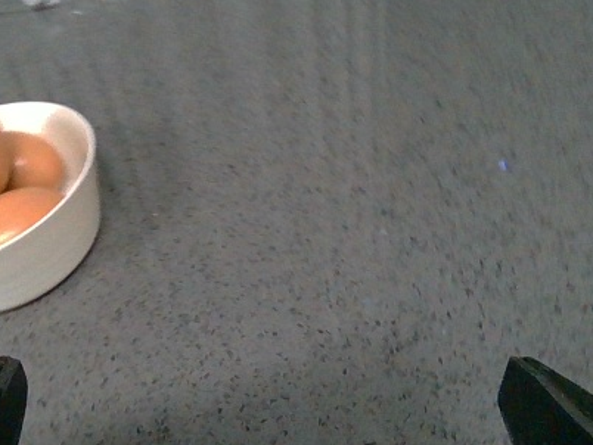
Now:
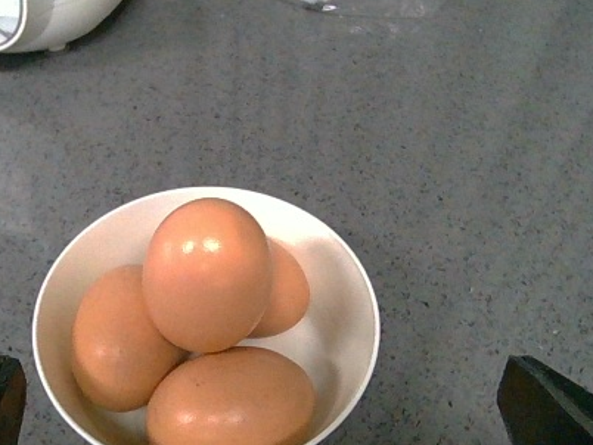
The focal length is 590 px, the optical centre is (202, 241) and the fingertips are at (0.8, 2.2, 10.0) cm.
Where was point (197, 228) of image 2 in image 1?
out of view
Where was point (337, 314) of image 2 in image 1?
[79, 159]
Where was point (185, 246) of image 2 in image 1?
out of view
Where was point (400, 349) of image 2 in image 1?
[149, 175]
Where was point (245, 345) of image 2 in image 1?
[12, 194]
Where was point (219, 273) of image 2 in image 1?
out of view
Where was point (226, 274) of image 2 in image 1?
out of view
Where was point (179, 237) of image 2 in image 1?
out of view
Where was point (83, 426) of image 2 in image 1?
out of view
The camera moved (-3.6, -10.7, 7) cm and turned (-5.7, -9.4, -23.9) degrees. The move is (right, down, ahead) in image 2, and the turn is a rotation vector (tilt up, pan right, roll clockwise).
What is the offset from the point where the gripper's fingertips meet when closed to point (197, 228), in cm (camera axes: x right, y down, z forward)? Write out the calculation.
Match in image 1: out of view, so can't triangulate
Depth ≈ 17.2 cm
Right of the camera = (x - centre x) * depth / focal length = (197 - 202) * 17.2 / 590 = -0.1 cm
Down from the camera = (y - centre y) * depth / focal length = (228 - 241) * 17.2 / 590 = -0.4 cm
Offset = (right, down, depth) - fingertips = (-0.1, -0.4, 17.2) - (0.8, 2.2, 10.0) = (-0.9, -2.6, 7.2) cm
Would the fingertips close on that exact spot? no
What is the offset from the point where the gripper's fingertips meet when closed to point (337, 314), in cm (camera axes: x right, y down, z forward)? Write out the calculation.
Match in image 1: (79, 159)
Lens distortion: small
Corrected for the turn = (79, 159) rotated by (5.7, 9.4, 23.9) degrees = (229, 78)
Parallax in y = 78 - 314 = -236 px
Pixels from centre = 78 - 241 = -163 px
Depth = (focal length * move down - pixels from centre * move ahead) / parallax = (590 * (-10.7) - (-163) * 7) / (-236) = (-6313 - (-1141)) / (-236) = -5172 / (-236) = 21.9 cm
Right of the camera = (x - centre x) * depth / focal length = (337 - 202) * 21.9 / 590 = 5.0 cm
Down from the camera = (y - centre y) * depth / focal length = (314 - 241) * 21.9 / 590 = 2.7 cm
Offset = (right, down, depth) - fingertips = (5.0, 2.7, 21.9) - (0.8, 2.2, 10.0) = (4.2, 0.5, 11.9) cm
Would the fingertips close on that exact spot? no
